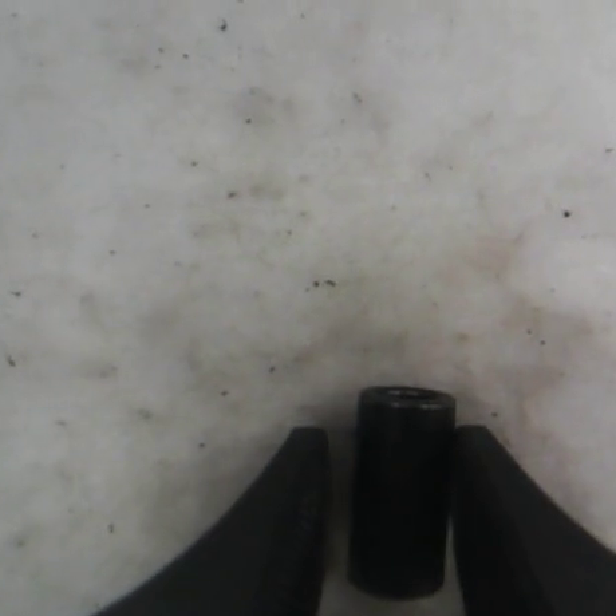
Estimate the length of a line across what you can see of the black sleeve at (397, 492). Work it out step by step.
Actual size: about 1.7 cm
Edges: (351, 489), (448, 496)
Apparent size = sqrt((448 - 351)^2 + (496 - 489)^2) = 97 px
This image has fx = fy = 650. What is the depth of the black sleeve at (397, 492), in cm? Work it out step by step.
Depth = focal length * actual size / apparent size = 650 * 1.7 / 97 = 11.4 cm
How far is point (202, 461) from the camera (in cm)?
12.2
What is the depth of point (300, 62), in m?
0.121
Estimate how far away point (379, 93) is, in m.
0.123
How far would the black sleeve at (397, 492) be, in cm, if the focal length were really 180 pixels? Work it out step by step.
Depth = focal length * actual size / apparent size = 180 * 1.7 / 97 = 3.2 cm
